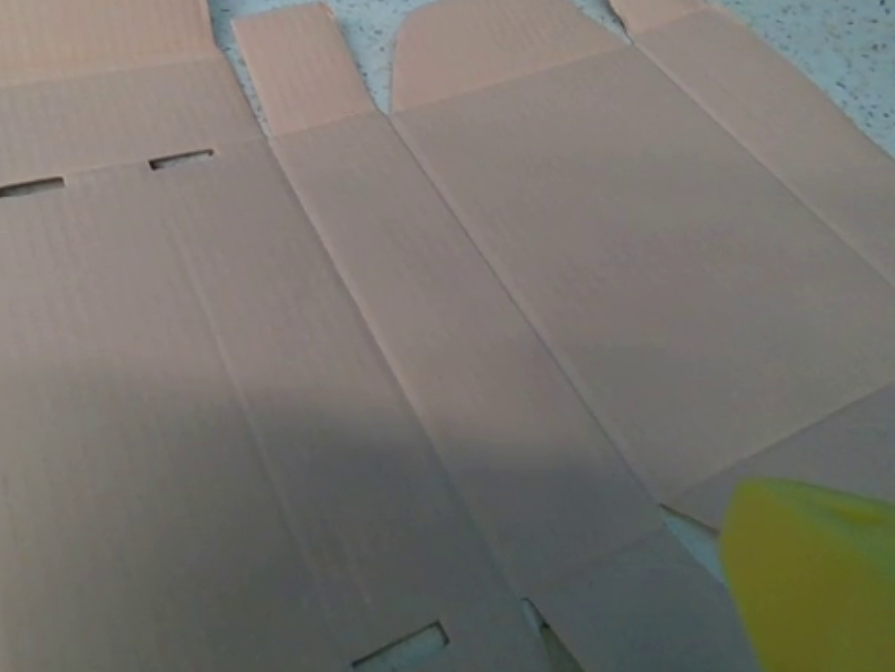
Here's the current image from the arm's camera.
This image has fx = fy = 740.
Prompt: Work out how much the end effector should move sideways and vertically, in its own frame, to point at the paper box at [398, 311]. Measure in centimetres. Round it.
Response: right 1, then down 3

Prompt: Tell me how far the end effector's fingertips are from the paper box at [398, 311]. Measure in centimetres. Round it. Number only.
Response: 11

